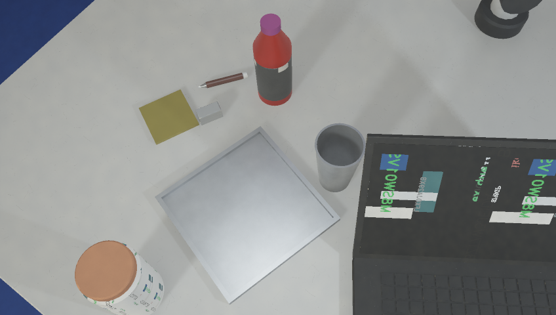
How far is it from the jar @ x=119, y=279 over to point x=368, y=247?
A. 18 centimeters
B. 34 centimeters
C. 115 centimeters
D. 62 centimeters
B
How far is it from point x=445, y=262 over to the cup @ x=338, y=152?
A. 22 centimeters
B. 37 centimeters
C. 63 centimeters
D. 13 centimeters
A
How far is it from point x=268, y=193 over to the block @ x=209, y=113?
A. 17 centimeters
B. 7 centimeters
C. 11 centimeters
D. 4 centimeters
A
How far is it from the marker @ x=225, y=80 over to point x=229, y=191?
A. 21 centimeters
B. 31 centimeters
A
How far is it from point x=509, y=256 over to point x=318, y=113?
A. 175 centimeters
B. 104 centimeters
C. 62 centimeters
D. 37 centimeters
D
Distance from camera: which is greater, the jar @ x=119, y=279 or the block @ x=209, y=113?
A. the jar
B. the block
B
Depth reading at the marker @ x=225, y=80?
A. 54 centimeters
B. 138 centimeters
C. 33 centimeters
D. 86 centimeters
D
